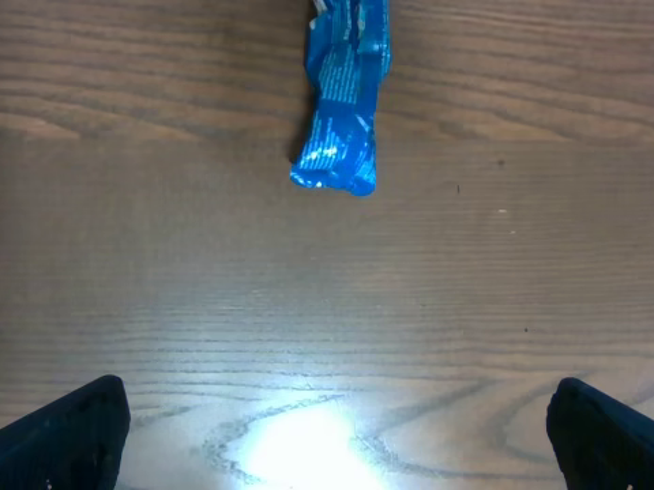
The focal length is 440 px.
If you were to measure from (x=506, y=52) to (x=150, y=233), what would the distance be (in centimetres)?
28.3

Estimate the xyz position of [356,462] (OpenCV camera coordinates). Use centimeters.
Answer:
(2.1, 15.8, 32.0)

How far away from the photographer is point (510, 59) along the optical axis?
12.63 inches

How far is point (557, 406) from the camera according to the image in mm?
92

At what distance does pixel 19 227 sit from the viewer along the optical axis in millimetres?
286

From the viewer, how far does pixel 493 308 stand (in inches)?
12.89

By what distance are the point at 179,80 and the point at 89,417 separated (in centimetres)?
25.7

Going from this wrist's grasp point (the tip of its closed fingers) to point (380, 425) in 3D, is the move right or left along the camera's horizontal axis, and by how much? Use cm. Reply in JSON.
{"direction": "right", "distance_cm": 3.8}

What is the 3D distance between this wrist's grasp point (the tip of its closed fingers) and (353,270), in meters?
0.220

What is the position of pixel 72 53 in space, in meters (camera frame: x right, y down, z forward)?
(-0.163, -0.123, 0.285)

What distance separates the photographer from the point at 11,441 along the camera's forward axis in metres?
0.067

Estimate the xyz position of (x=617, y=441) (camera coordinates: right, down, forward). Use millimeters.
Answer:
(49, 33, 73)

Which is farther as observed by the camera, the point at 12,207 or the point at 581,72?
the point at 581,72

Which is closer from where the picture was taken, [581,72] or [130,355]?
[130,355]

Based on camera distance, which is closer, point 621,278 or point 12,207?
point 12,207

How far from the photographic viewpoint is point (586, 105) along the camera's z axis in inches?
12.99

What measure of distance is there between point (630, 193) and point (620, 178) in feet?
0.047

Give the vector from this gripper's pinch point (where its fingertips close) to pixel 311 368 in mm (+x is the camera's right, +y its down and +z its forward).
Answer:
(-12, 53, 218)

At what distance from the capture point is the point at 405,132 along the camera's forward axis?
31.4cm

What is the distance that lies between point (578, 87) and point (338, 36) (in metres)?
0.189

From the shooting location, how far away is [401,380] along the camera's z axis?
0.321m

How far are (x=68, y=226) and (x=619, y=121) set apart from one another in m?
0.405

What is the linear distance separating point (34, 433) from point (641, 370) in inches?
16.18

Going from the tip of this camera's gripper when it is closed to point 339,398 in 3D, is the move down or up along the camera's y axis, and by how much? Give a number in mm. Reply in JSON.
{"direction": "down", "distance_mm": 76}

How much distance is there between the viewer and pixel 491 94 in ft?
1.051
